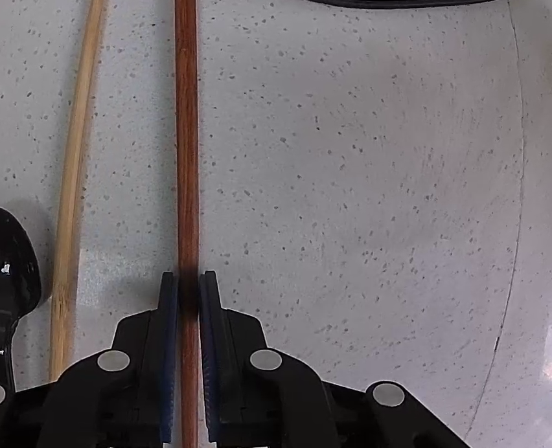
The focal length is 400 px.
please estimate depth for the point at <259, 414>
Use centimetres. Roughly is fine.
~7 cm
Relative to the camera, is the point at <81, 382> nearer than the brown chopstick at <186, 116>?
yes
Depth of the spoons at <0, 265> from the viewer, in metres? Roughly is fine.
~0.11 m
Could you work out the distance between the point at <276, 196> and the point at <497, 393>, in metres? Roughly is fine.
~0.14 m
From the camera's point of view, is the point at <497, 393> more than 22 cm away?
no
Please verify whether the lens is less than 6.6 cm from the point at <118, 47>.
no
